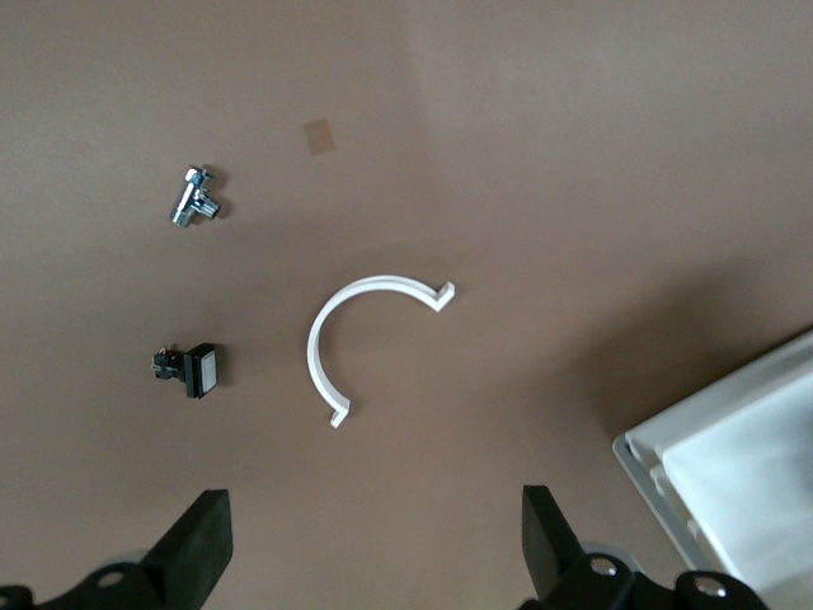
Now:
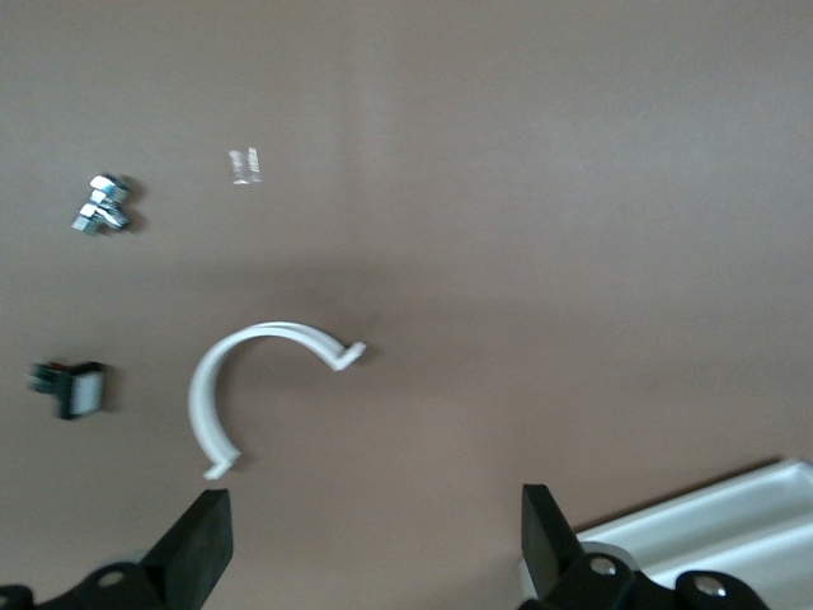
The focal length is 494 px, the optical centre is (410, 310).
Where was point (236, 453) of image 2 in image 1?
[350, 400]
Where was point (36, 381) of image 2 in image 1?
[156, 369]
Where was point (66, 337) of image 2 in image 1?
[177, 325]
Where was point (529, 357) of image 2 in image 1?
[602, 270]
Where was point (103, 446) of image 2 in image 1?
[227, 417]
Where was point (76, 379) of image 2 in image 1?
[199, 360]
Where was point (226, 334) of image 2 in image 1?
[327, 297]
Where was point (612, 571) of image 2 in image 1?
on the gripper
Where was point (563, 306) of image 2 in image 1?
[629, 219]
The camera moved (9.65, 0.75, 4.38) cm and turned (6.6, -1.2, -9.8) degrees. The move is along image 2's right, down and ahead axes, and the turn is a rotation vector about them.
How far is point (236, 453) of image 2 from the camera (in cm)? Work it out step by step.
In image 1: (350, 400)
Lens distortion: small
Corrected for the turn = (350, 400) rotated by (-6.6, 1.2, 9.8) degrees = (339, 449)
Disparity in x = 339 - 236 = 103 px
Pixels from centre = 339 - 410 = -71 px
Depth = (focal length · move right - pixels from centre · move ahead) / disparity = (494 · 9.65 - (-71) · 4.38) / 103 = (4767.1 - (-310.98)) / 103 = 5078.08 / 103 = 49.3 cm
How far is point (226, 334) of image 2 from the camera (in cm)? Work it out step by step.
In image 1: (327, 297)
Lens distortion: small
Corrected for the turn = (327, 297) rotated by (-6.6, 1.2, 9.8) degrees = (336, 341)
Disparity in x = 336 - 226 = 110 px
Pixels from centre = 336 - 410 = -74 px
Depth = (focal length · move right - pixels from centre · move ahead) / disparity = (494 · 9.65 - (-74) · 4.38) / 110 = (4767.1 - (-324.12)) / 110 = 5091.22 / 110 = 46.3 cm
